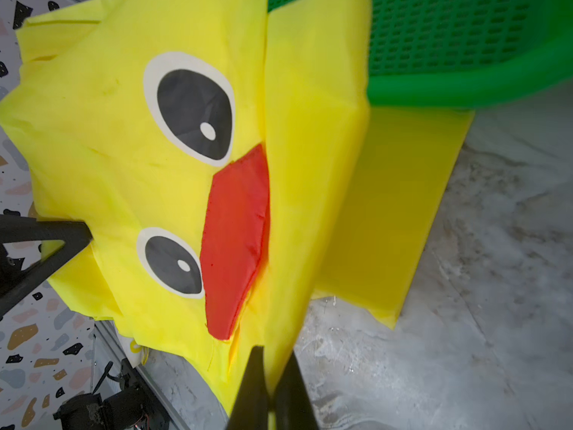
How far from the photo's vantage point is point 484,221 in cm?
20.2

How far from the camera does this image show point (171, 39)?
0.363 feet

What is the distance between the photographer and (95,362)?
0.708 m

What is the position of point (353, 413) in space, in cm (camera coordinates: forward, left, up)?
(26.0, -6.6, -18.5)

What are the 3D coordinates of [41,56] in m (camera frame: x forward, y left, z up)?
(0.139, 0.142, 0.086)

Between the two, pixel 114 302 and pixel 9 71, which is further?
pixel 9 71

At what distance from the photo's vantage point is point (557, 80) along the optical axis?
0.113 meters

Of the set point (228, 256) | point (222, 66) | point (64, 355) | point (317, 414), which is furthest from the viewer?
point (64, 355)

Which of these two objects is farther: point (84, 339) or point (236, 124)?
point (84, 339)

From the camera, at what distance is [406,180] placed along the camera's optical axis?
0.216 m

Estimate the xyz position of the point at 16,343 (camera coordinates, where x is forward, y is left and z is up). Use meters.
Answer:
(0.582, 0.653, -0.289)

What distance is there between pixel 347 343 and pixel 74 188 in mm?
267

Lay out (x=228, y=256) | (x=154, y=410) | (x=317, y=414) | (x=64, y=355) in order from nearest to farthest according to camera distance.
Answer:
(x=228, y=256) → (x=317, y=414) → (x=154, y=410) → (x=64, y=355)

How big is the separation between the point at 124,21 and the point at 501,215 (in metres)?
0.261

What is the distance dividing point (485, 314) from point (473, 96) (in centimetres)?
15.5

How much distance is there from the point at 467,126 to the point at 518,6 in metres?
0.083

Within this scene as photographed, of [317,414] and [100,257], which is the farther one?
[317,414]

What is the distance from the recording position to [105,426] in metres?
0.448

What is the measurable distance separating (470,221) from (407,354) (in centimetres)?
11.9

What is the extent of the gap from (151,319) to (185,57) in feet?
0.598

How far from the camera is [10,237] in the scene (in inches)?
6.11

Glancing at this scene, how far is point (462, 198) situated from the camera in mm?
210

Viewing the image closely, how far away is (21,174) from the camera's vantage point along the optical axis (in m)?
0.535
